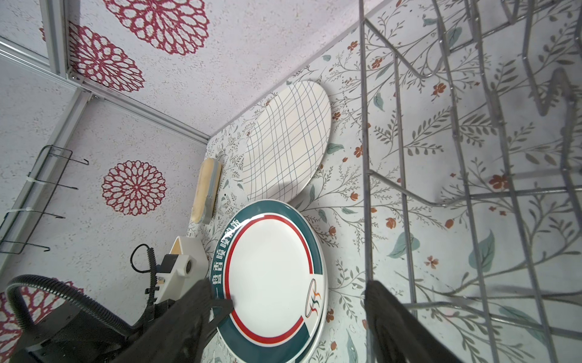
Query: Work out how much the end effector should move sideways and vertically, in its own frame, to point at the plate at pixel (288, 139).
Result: left: 5 mm / down: 32 mm
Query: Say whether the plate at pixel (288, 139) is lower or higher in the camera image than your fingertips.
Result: higher
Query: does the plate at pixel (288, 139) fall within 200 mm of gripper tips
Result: no
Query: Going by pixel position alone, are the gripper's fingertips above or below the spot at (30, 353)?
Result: above
